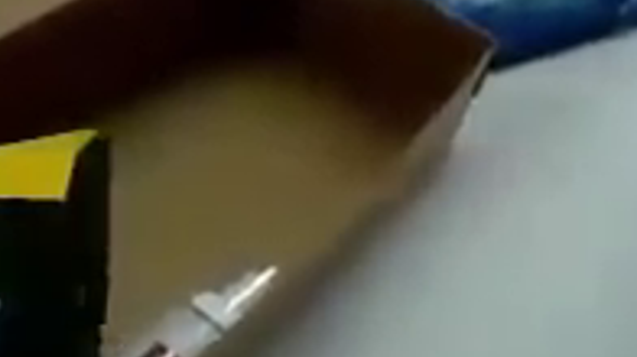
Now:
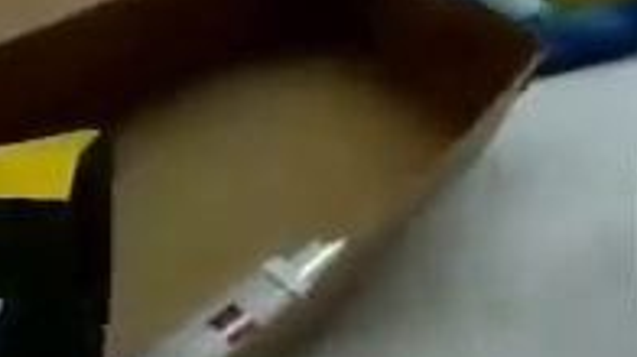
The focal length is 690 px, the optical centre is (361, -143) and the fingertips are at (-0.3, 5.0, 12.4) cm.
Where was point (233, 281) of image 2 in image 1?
[159, 318]
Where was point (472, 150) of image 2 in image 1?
[420, 160]
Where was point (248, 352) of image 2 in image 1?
out of view
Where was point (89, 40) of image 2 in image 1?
[14, 66]
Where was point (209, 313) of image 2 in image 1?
[136, 352]
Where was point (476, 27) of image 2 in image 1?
[416, 26]
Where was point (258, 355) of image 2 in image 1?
out of view
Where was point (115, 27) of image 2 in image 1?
[41, 50]
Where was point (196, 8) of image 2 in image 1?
[126, 22]
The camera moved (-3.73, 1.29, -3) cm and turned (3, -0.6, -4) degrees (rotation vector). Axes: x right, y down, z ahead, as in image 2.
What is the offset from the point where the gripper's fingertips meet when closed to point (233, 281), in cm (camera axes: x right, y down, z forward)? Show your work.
Match in image 1: (159, 318)
Lens distortion: too large to triangulate
Depth by eye ≈ 26.4 cm
Right of the camera ≈ -5.7 cm
Down from the camera ≈ 19.1 cm
From the fingertips = (right, down, depth) − fingertips = (-5.7, 19.1, 26.4) − (-0.3, 5.0, 12.4) = (-5.4, 14.1, 14.0) cm
Would closing now pinch that exact spot? no
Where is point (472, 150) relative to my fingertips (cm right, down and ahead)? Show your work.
Match in image 1: (420, 160)
Lens distortion: too large to triangulate
Depth by eye ≈ 34.7 cm
Right of the camera ≈ 6.1 cm
Down from the camera ≈ 16.0 cm
From the fingertips = (right, down, depth) − fingertips = (6.1, 16.0, 34.7) − (-0.3, 5.0, 12.4) = (6.4, 11.0, 22.3) cm
Would closing now pinch that exact spot? no
